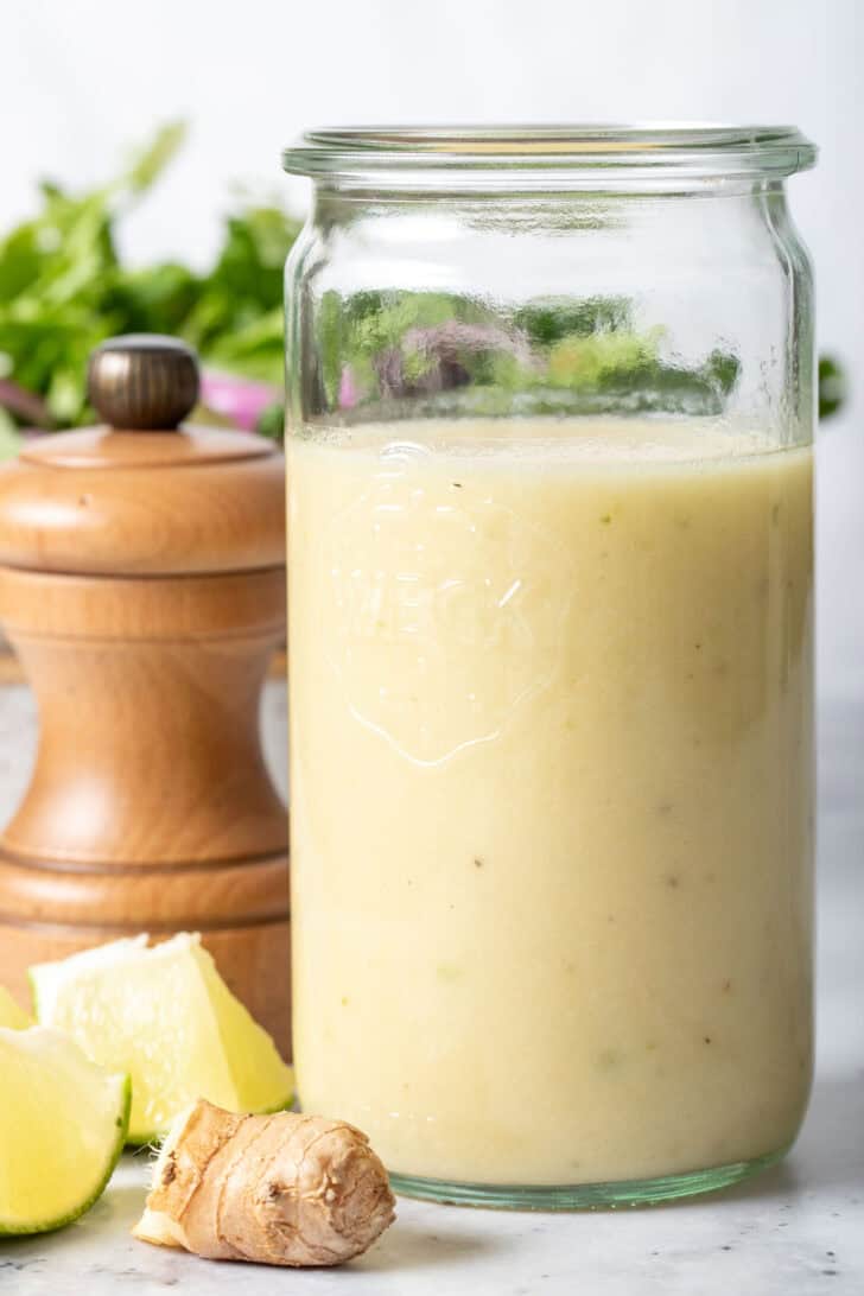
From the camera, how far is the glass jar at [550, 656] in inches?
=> Roughly 15.9 inches.
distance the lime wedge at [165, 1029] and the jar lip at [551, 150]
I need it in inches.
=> Roughly 5.0 inches.
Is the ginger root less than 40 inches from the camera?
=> Yes.
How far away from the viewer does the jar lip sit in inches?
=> Roughly 15.7 inches.
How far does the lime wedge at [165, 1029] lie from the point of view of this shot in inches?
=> Roughly 17.3 inches.
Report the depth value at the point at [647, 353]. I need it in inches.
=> Roughly 16.5 inches.
